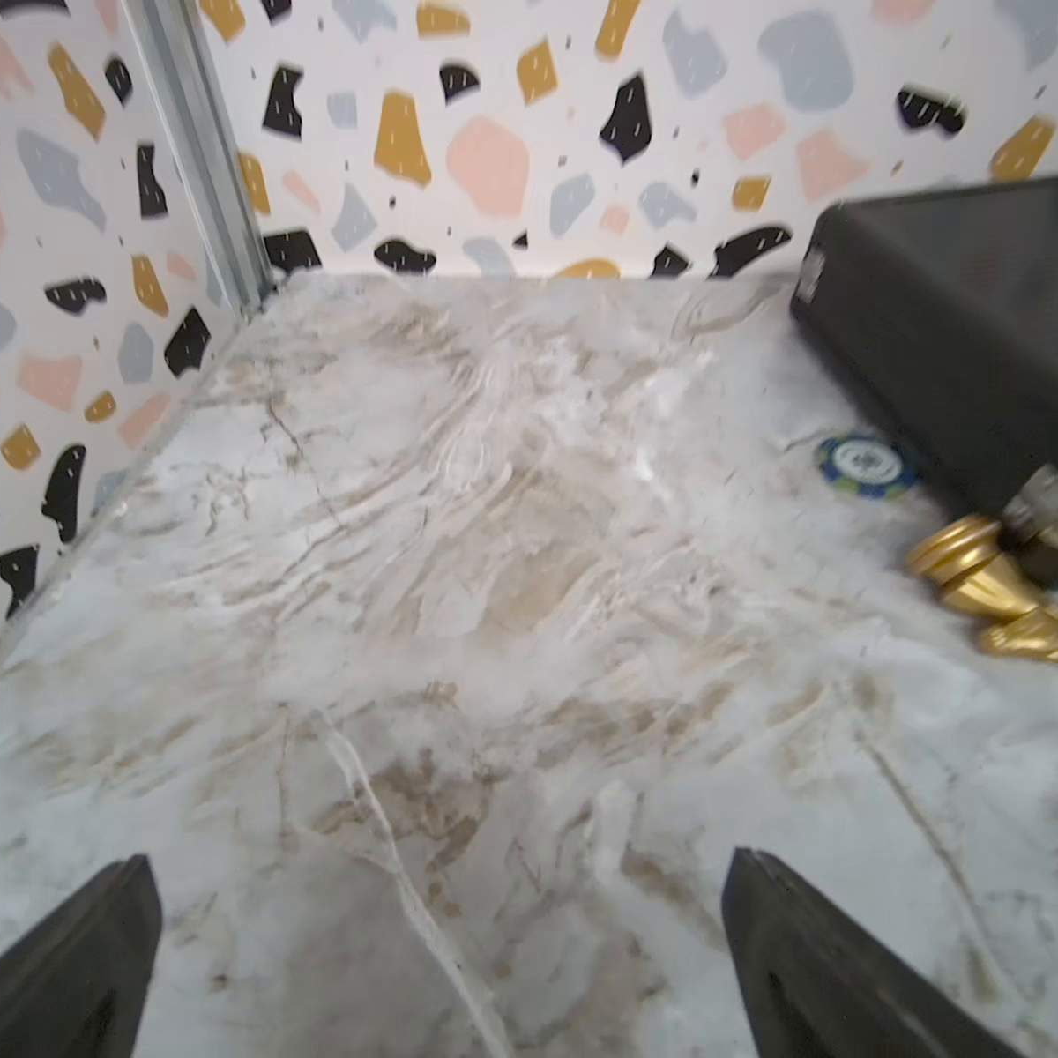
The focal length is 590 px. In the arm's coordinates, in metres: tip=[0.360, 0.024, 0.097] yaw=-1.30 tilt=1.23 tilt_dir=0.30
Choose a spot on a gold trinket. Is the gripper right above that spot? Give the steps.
Gold trinket: at (979, 591)
Spot straight below the gripper: (467, 997)
Error right in the picture ≈ 0.183 m
Error up in the picture ≈ 0.104 m
Picture right, in the arm's axes = (cos(yaw), sin(yaw)) = (cos(-1.30), sin(-1.30)) = (0.267, -0.964)
Picture up, in the arm's axes = (-sin(yaw), cos(yaw)) = (0.964, 0.267)
Move = error right * picture right + error up * picture up = 0.183 * (0.267, -0.964) + 0.104 * (0.964, 0.267) = (0.149, -0.149) m
Target = tip + move = (0.360, 0.024) + (0.149, -0.149) = (0.509, -0.125) m
Distance to move = sqrt(0.149^2 + (-0.149)^2) = 0.211 m
Lined up (within 0.02 m)? 0.211 >= 0.02, so no
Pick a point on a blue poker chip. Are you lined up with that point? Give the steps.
Blue poker chip: at (861, 466)
Spot straight below the gripper: (467, 997)
Error right in the picture ≈ 0.184 m
Error up in the picture ≈ 0.181 m
Picture right, in the arm's axes = (cos(yaw), sin(yaw)) = (cos(-1.30), sin(-1.30)) = (0.267, -0.964)
Picture up, in the arm's axes = (-sin(yaw), cos(yaw)) = (0.964, 0.267)
Move = error right * picture right + error up * picture up = 0.184 * (0.267, -0.964) + 0.181 * (0.964, 0.267) = (0.224, -0.129) m
Target = tip + move = (0.360, 0.024) + (0.224, -0.129) = (0.584, -0.105) m
Distance to move = sqrt(0.224^2 + (-0.129)^2) = 0.258 m
Lined up (within 0.02 m)? 0.258 >= 0.02, so no
